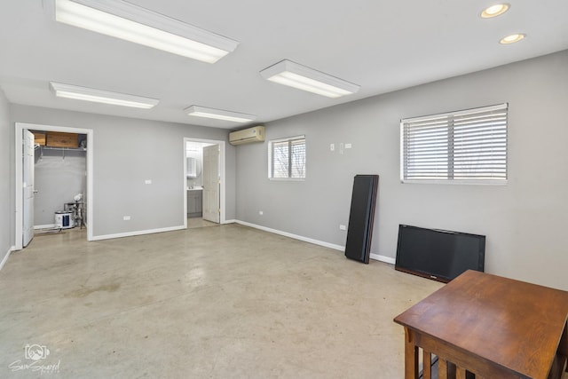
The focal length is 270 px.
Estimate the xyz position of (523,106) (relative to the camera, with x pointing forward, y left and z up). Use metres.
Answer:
(2.95, -2.59, 0.90)

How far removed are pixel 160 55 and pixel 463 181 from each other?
3.79m

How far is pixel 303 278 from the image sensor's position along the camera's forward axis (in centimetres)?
353

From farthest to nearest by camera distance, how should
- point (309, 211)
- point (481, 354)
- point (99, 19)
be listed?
point (309, 211), point (99, 19), point (481, 354)

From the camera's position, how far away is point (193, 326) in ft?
7.93

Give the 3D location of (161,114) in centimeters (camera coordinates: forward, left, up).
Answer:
(564, 254, 154)

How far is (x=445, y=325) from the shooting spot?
1.37m

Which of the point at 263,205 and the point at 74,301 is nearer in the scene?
the point at 74,301

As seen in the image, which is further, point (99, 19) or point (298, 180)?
point (298, 180)

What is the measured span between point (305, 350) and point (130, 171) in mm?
5460

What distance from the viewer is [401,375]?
5.99ft

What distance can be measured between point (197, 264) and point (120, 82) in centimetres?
272

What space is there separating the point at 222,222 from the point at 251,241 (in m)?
2.22

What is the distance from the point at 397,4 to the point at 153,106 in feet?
13.5

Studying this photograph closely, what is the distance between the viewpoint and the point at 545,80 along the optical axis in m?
2.82

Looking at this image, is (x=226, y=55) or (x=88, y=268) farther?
(x=88, y=268)

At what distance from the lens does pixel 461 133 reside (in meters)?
3.43

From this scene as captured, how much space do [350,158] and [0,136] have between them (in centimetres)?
526

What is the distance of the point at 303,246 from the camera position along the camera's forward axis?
5.13 metres

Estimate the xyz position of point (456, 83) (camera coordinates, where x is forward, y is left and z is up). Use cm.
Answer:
(342, -216, 132)

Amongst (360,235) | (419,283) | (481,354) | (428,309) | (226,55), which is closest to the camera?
(481,354)

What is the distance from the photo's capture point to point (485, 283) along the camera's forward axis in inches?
74.6

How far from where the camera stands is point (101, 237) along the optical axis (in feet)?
18.4
